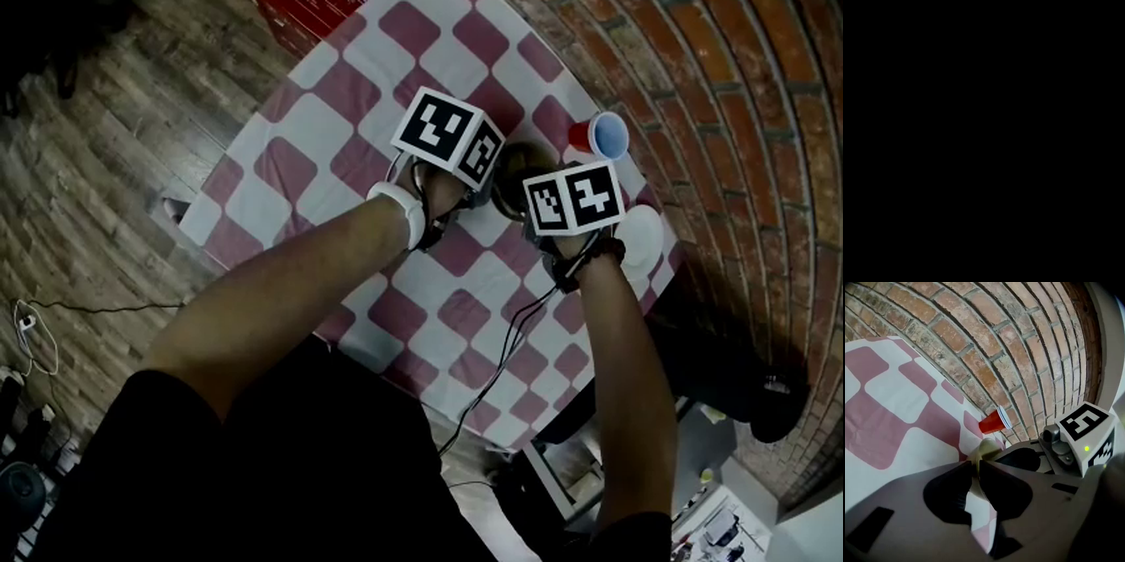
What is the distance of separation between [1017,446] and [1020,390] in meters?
0.21

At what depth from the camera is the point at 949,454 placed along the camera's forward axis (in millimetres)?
124

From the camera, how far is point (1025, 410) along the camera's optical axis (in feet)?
1.15

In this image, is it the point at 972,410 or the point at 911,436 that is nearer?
the point at 911,436

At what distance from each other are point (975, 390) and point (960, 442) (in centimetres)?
18.4

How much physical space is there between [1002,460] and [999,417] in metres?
0.12

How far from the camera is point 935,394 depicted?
0.15m

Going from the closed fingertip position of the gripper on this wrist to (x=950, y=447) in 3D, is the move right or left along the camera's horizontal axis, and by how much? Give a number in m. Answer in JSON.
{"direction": "left", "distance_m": 0.054}

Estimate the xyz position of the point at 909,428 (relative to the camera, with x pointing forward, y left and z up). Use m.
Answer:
(0.083, 0.099, -0.009)

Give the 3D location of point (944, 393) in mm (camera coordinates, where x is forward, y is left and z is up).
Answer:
(182, 99, 70)

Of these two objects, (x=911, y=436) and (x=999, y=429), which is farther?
(x=999, y=429)

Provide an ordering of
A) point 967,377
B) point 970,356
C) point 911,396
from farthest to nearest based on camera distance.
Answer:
1. point 967,377
2. point 970,356
3. point 911,396

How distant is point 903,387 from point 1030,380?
34.5 cm

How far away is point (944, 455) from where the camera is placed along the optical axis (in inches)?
4.53

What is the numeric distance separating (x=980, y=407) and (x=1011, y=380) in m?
0.15

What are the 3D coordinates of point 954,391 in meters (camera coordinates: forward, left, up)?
(0.230, 0.090, 0.092)

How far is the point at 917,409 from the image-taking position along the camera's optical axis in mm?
103

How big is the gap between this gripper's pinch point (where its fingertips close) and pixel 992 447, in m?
0.05

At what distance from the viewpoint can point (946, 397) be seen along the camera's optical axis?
0.606 ft

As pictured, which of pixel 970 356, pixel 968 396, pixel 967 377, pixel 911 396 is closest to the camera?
pixel 911 396

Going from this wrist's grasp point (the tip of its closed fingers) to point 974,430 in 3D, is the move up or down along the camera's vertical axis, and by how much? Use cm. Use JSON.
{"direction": "up", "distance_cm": 2.9}

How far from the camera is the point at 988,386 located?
0.26 metres

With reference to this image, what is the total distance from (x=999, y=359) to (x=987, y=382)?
0.258ft

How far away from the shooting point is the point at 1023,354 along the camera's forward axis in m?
0.20

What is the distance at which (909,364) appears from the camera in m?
0.11

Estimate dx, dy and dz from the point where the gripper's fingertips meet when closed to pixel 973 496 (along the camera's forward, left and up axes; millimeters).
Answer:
(13, 13, -88)

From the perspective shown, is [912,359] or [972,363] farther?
[972,363]
